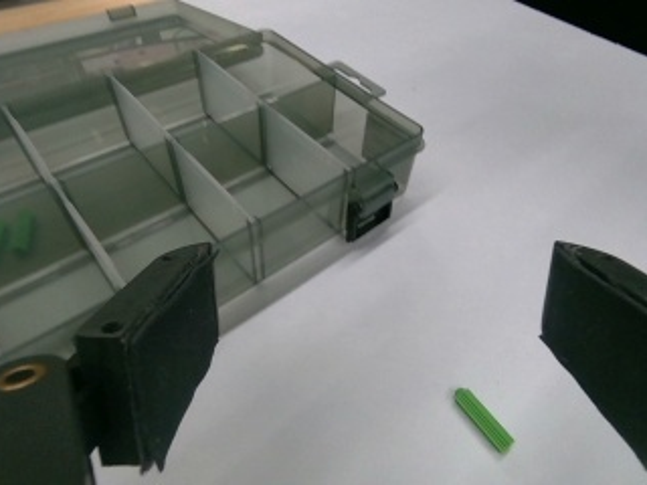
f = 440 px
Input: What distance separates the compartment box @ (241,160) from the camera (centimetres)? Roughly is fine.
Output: 23
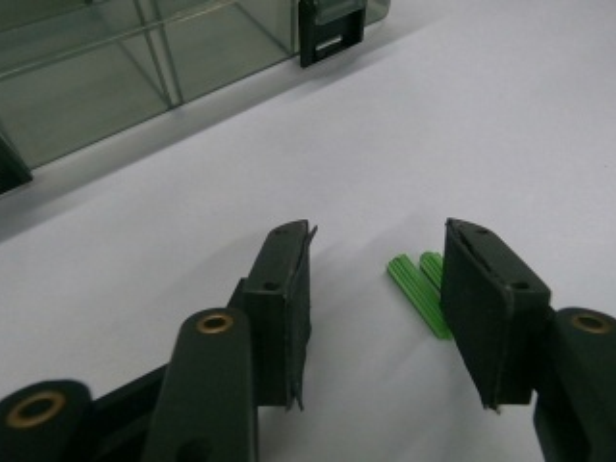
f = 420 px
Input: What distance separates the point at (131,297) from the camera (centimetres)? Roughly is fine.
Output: 11
